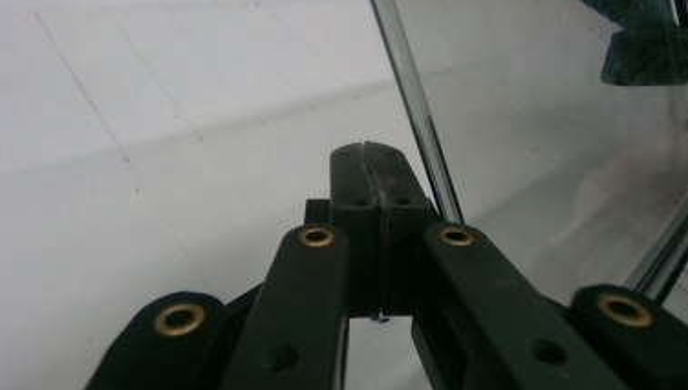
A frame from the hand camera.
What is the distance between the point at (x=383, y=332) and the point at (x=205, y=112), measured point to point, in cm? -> 12.2
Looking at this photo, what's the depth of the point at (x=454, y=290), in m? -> 0.063
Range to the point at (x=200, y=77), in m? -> 0.194
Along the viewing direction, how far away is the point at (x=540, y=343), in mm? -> 53
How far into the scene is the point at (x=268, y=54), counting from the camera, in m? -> 0.223
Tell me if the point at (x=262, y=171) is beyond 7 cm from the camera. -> yes
